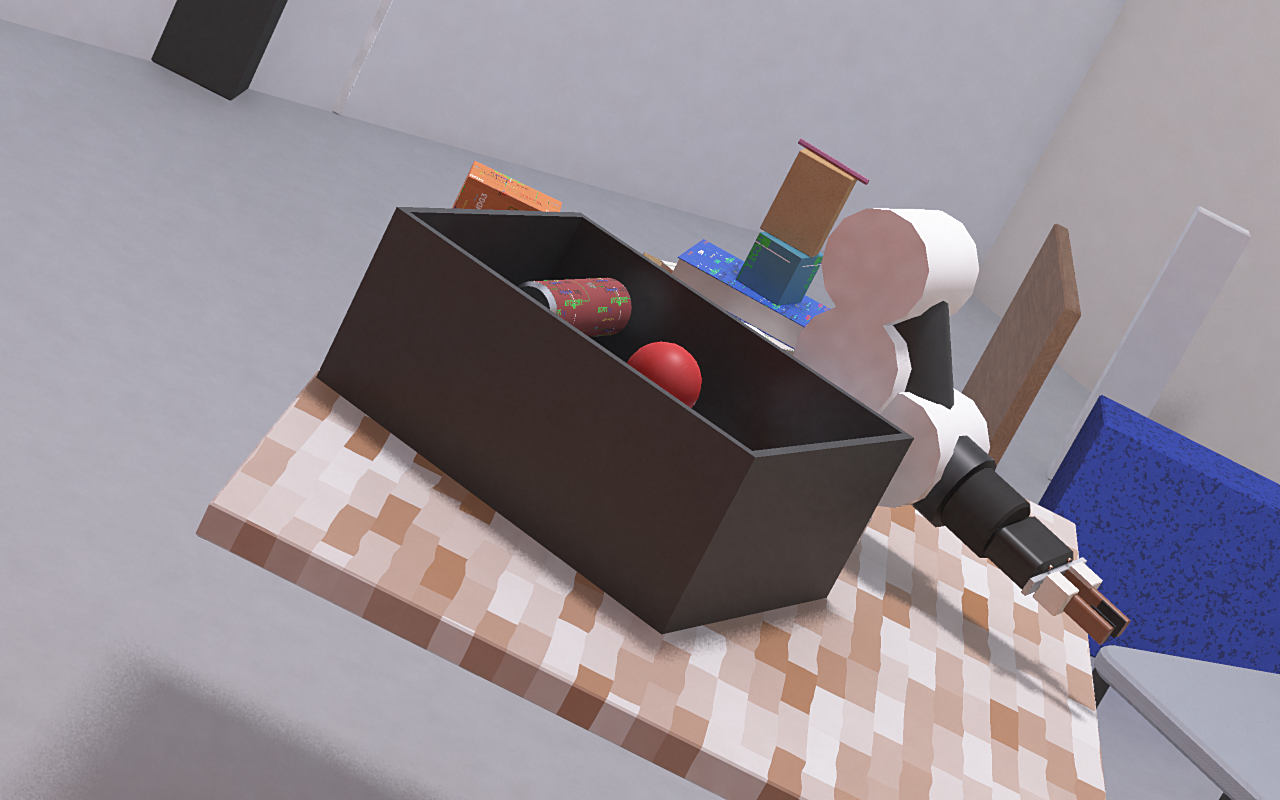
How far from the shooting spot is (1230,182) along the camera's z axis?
6626mm

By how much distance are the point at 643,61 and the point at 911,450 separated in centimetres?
374.8

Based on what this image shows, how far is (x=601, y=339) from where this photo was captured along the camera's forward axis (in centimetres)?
269.5

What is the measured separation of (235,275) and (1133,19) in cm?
292.2

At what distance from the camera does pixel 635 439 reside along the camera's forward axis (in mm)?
2343

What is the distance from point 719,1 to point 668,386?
3948 millimetres

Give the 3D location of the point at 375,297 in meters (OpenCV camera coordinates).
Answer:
(-0.226, -0.088, 2.467)

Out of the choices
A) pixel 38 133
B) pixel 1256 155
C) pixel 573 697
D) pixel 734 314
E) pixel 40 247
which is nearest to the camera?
pixel 573 697

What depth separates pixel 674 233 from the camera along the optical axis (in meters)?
6.375

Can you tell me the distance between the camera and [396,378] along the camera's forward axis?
2.460 m

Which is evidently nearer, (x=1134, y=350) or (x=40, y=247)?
(x=40, y=247)

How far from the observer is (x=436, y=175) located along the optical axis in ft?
19.383

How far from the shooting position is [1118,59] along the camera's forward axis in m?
6.951

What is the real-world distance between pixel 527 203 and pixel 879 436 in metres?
0.455

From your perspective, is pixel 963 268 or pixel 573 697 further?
pixel 963 268

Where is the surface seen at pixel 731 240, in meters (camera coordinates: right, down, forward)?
(0.208, -0.362, 6.555)

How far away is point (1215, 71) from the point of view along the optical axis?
22.031ft

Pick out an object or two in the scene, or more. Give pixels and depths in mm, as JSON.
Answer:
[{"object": "can", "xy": [585, 303], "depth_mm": 2574}]
